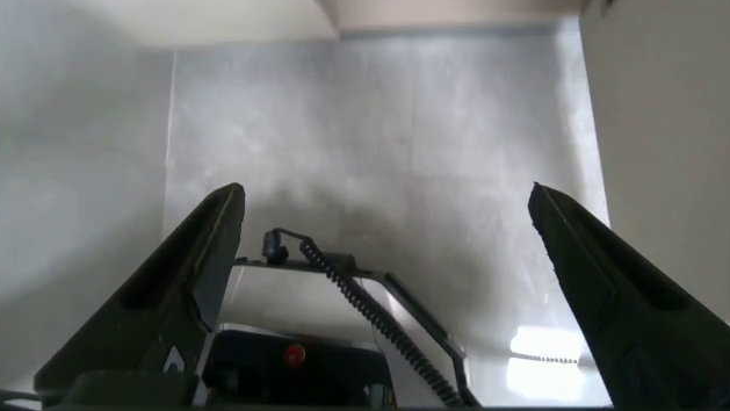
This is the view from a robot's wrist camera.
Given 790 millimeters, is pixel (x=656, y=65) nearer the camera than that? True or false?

True

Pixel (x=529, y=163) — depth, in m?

0.686 meters

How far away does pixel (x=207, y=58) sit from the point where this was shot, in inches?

32.6 inches

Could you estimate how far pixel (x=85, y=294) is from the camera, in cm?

68.4 centimeters

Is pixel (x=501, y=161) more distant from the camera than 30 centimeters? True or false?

True

